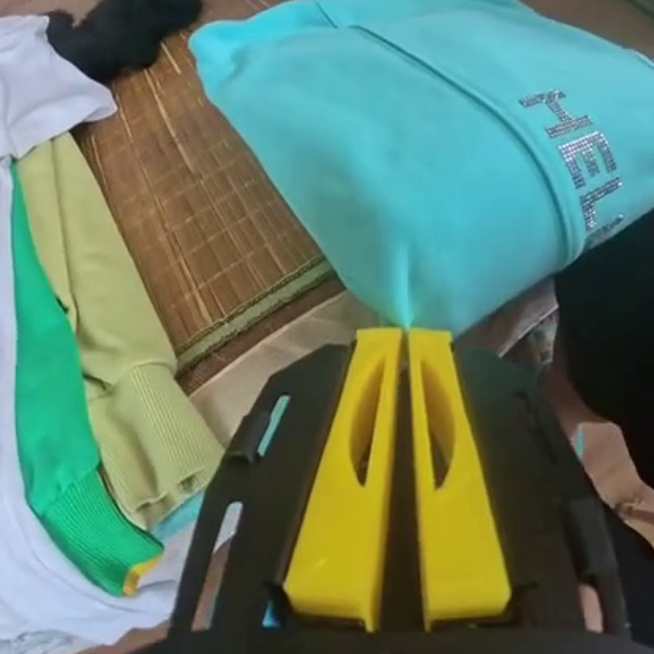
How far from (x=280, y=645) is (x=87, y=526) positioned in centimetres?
19.0

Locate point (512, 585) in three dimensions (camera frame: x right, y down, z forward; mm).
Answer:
(27, 40, 57)

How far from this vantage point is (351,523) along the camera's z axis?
7.2cm

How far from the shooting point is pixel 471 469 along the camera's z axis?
0.250 ft

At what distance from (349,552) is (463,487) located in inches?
0.91

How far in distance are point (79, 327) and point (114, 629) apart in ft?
0.628

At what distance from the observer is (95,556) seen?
0.197m

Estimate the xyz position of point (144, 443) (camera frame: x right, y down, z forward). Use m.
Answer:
(-0.094, 0.058, 0.217)

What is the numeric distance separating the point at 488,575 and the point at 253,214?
0.880ft

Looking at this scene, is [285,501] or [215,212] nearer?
[285,501]

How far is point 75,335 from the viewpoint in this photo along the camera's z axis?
241 millimetres

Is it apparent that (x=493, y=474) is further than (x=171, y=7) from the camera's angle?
No

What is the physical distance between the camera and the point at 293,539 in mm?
70

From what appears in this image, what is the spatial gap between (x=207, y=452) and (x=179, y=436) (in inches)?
0.64

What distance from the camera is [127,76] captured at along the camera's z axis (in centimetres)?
41.2

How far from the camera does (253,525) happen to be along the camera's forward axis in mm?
73

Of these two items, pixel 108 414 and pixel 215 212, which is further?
pixel 215 212

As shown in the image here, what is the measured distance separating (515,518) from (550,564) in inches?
0.40

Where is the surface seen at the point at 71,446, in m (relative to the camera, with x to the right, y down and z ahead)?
(-0.127, 0.057, 0.200)

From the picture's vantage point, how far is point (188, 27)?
43.3 cm

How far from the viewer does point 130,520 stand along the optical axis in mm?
200

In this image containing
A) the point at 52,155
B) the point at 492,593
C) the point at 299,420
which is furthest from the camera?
the point at 52,155

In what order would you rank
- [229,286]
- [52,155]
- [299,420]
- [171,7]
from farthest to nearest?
[171,7]
[52,155]
[229,286]
[299,420]
